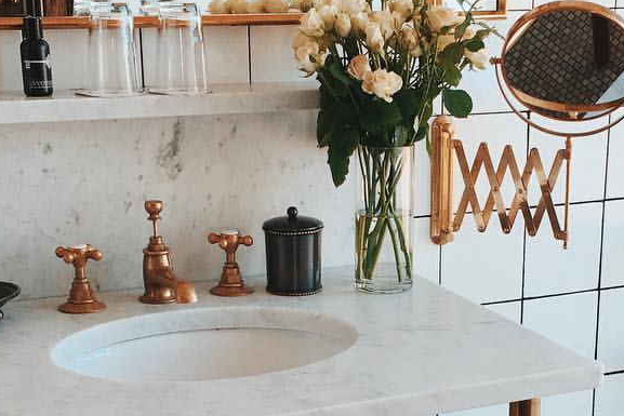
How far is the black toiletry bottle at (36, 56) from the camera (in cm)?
165.8
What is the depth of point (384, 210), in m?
1.83
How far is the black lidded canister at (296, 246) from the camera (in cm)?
181.3
